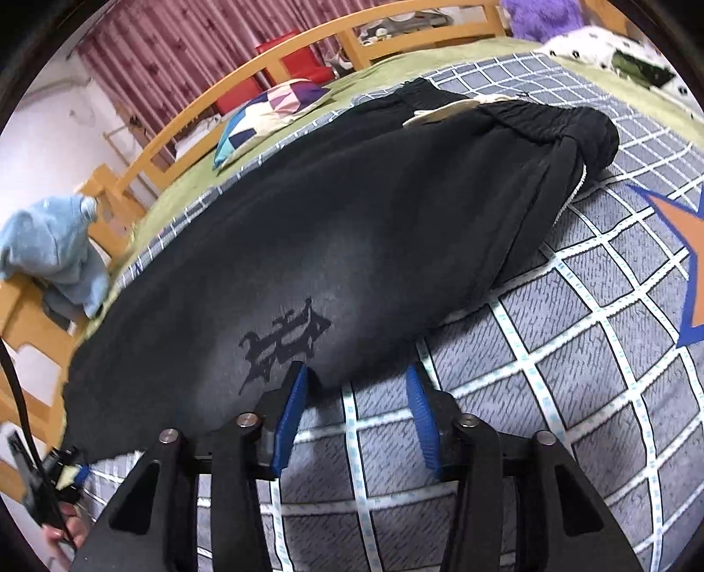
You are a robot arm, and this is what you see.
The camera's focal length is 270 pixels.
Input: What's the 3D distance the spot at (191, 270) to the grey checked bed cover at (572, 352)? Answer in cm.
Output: That's roughly 28.1 cm.
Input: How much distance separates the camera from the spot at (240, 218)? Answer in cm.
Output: It's about 21.5 cm away.
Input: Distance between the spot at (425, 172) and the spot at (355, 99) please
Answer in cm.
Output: It's about 41.0 cm.
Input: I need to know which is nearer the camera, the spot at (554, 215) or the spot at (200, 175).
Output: The spot at (554, 215) sits closer.
